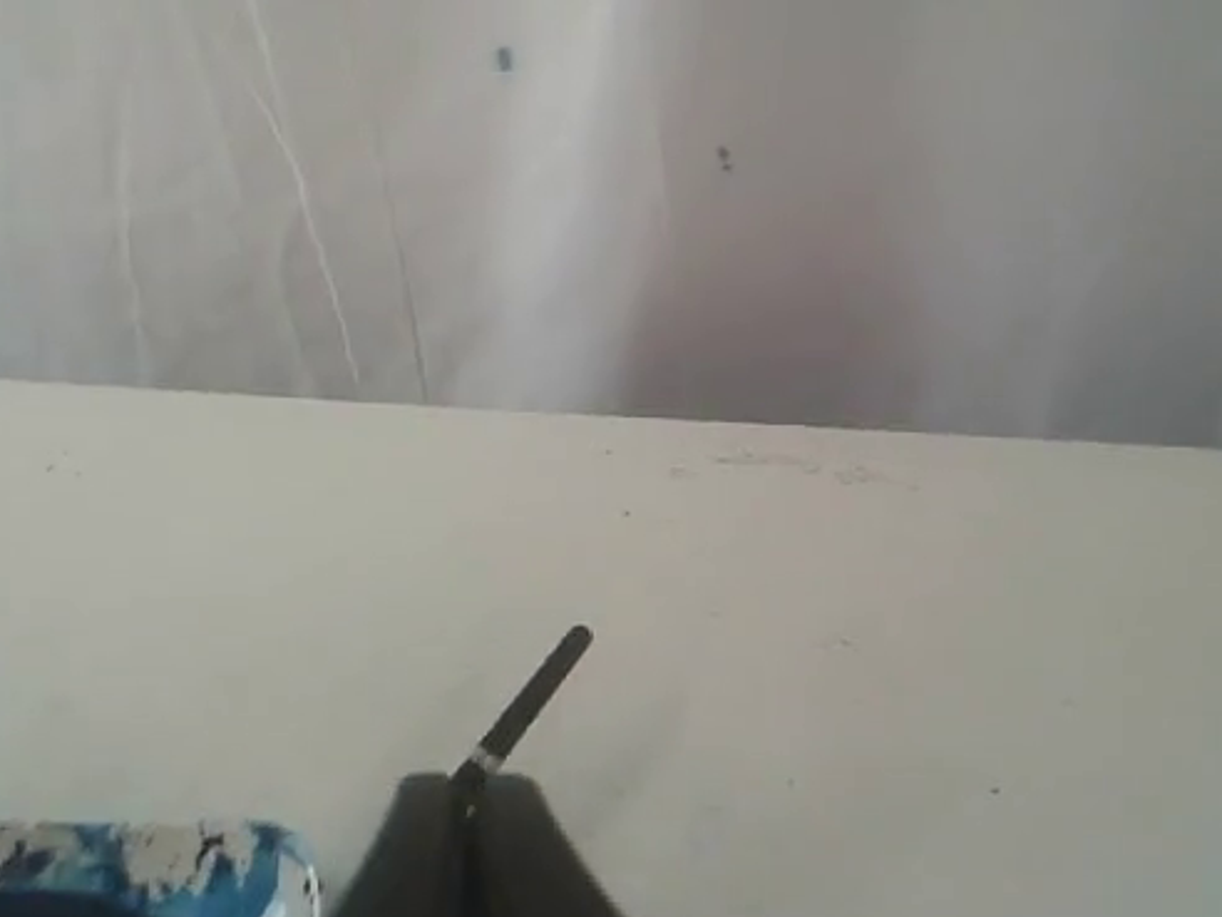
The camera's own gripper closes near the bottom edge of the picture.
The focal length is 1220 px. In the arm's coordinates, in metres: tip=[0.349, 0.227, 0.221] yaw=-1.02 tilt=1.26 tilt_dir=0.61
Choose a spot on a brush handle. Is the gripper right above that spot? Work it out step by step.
Brush handle: pixel (545, 689)
Going straight down, the gripper lands: below the picture
Error right in the picture ≈ 0.003 m
Error up in the picture ≈ 0.199 m
Picture right, in the arm's axes = (cos(yaw), sin(yaw)) = (cos(-1.02), sin(-1.02)) = (0.523, -0.852)
Picture up, in the arm's axes = (-sin(yaw), cos(yaw)) = (0.852, 0.523)
Move = error right * picture right + error up * picture up = 0.003 * (0.523, -0.852) + 0.199 * (0.852, 0.523) = (0.171, 0.102) m
New position = tip + move = (0.349, 0.227) + (0.171, 0.102) = (0.520, 0.329) m
Distance to move = sqrt(0.171^2 + 0.102^2) = 0.199 m
Lined up (within 0.02 m)? 0.199 >= 0.02, so no
